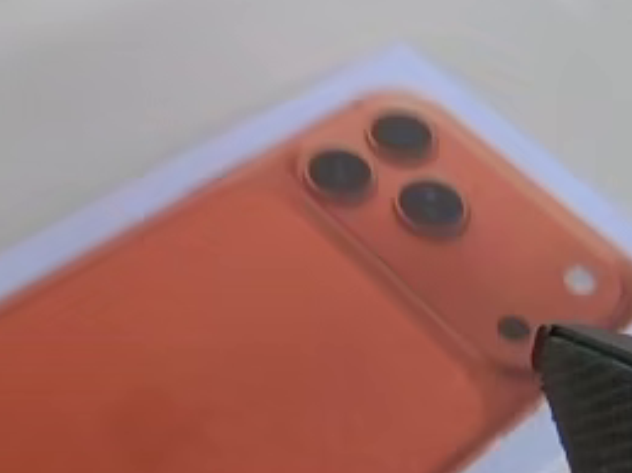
Measured from the camera, the point at x=499, y=123 sits behind the point at x=93, y=281 by 6.0 cm.
Along the camera's viewing axis, the point at x=367, y=305 is 20.1 cm out.
The distance separating the point at x=301, y=118 and the point at x=435, y=101 is roughly 3.5 cm.
The distance between the lens and the point at x=435, y=101 is 25.0 cm.
The camera sees the point at x=433, y=223 at a depth of 21.8 cm.
Relative to the camera, the point at x=386, y=62 sits at a depth of 25.6 cm.
From where the picture was taken, the point at x=301, y=118 is about 23.7 cm away.
